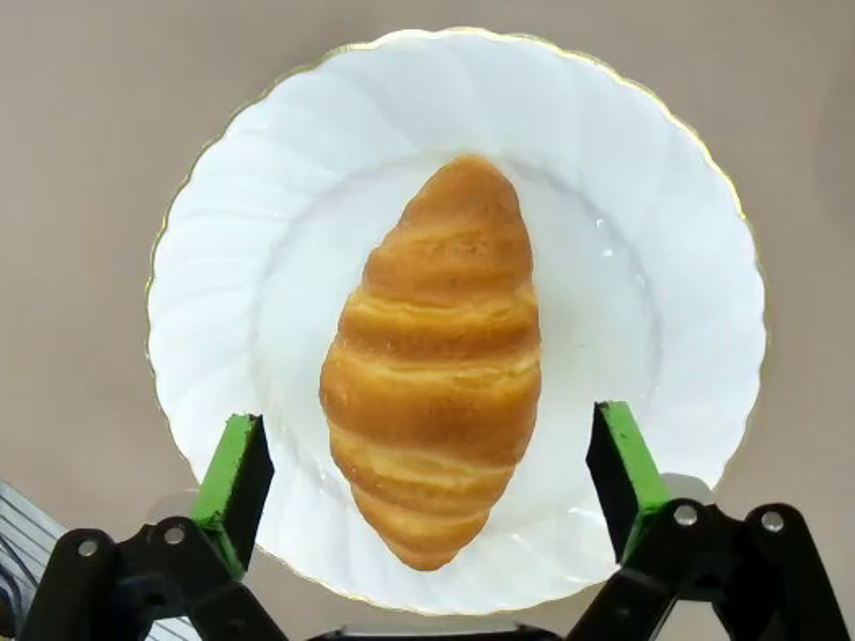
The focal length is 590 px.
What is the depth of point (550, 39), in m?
0.18
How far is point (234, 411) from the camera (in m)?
0.21
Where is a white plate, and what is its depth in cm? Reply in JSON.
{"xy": [660, 234], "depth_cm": 17.5}
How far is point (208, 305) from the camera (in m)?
0.20
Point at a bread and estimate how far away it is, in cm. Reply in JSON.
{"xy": [434, 356], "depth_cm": 16.3}
